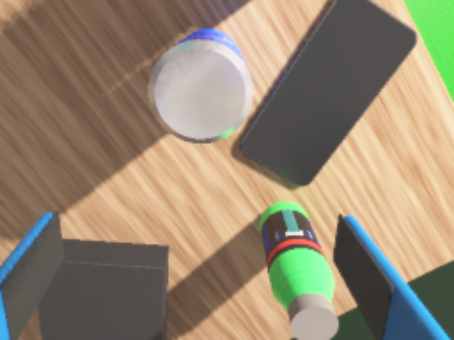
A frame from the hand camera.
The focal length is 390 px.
How far must the arm move sideways so the gripper is aligned with the can?
Right by 0.1 centimetres
Relative to my fingertips, how far to the side is the box located at (x=107, y=309)?
Left by 8.8 centimetres
How far are the tips of the gripper jaws from the phone?
20.6 centimetres
Is the bottle on the left or right of the gripper as seen in the photo?
Right
Up or down in my own frame, to aim at the box located at (x=107, y=309)?
Down
What side-to-side motion aligns the claw with the spot at (x=178, y=289)?
Left by 2.4 centimetres
Suppose you drive the end effector forward by 3.1 centimetres. Would you still come up short of the can? Yes or no?
Yes
